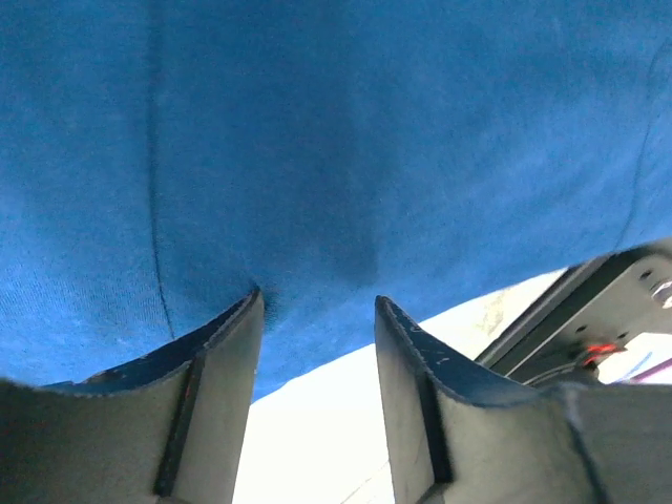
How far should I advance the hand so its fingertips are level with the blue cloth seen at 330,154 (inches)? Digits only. 0.6
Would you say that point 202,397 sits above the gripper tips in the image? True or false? false
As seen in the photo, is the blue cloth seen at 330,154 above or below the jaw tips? above
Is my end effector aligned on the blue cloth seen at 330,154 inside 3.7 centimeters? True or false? false
